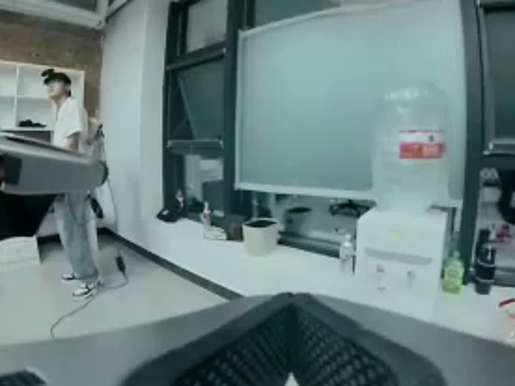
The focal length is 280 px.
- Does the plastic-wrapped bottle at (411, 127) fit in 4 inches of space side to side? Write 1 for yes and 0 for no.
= 0
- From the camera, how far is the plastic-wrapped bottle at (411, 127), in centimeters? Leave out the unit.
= 89.5
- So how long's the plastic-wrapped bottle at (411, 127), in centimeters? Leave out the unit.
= 42.1
